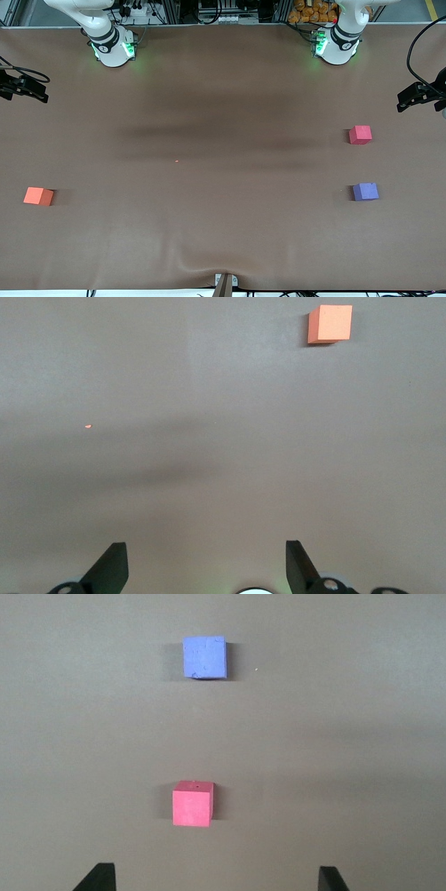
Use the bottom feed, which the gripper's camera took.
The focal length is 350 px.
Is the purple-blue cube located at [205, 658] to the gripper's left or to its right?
left
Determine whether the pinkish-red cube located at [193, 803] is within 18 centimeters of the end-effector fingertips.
no
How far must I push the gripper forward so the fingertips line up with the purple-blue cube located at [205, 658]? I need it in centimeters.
36.4 centimeters
